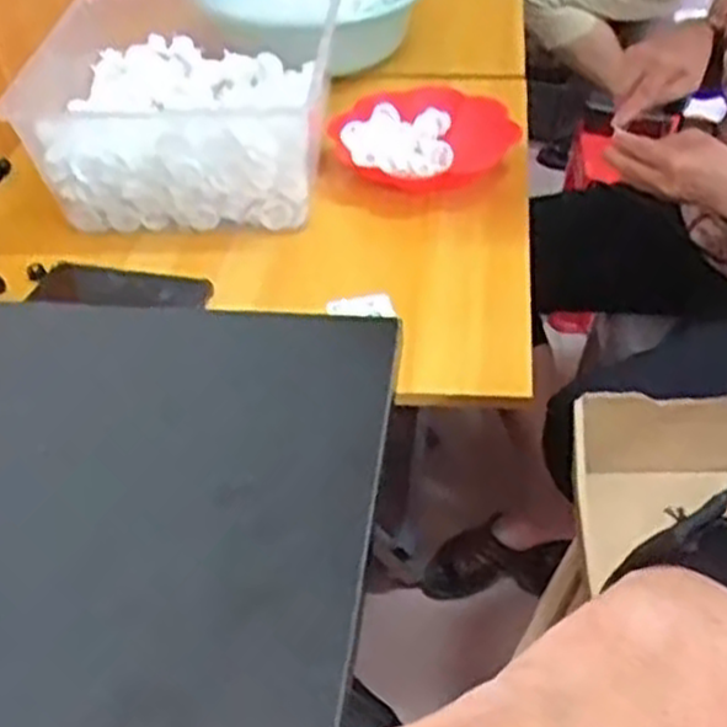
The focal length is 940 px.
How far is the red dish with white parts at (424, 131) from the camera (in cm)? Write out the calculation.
Endpoints: (335, 152), (519, 125)
True span ≈ 20.6 cm
Apparent span = sqrt((519 - 335)^2 + (152 - 125)^2) = 186 px
Distance = focal length * true span / apparent span = 940 * 20.6 / 186 = 104.1 cm
